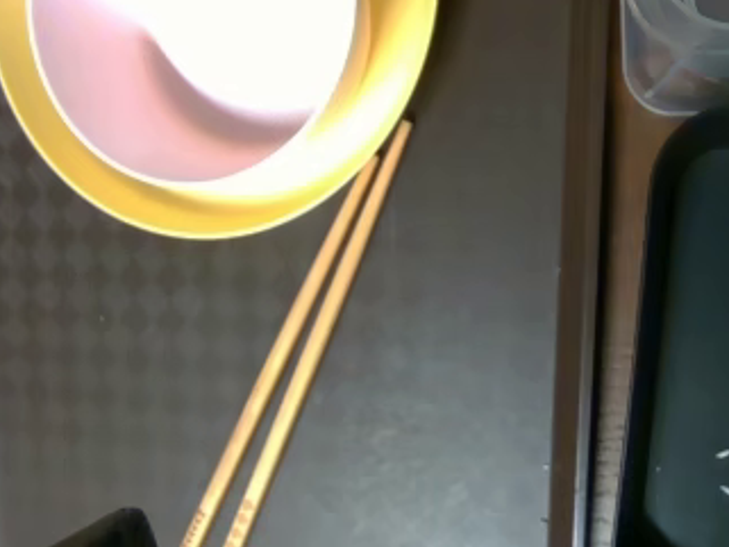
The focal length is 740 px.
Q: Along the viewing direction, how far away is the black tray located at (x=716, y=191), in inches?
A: 9.6 inches
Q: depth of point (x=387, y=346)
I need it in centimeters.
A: 29.5 centimeters
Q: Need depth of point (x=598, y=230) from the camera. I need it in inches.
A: 10.2 inches
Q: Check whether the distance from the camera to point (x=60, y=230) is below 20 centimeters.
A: No
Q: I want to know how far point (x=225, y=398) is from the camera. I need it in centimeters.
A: 32.3 centimeters
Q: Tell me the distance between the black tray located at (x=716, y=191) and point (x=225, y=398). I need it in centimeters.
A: 21.3 centimeters
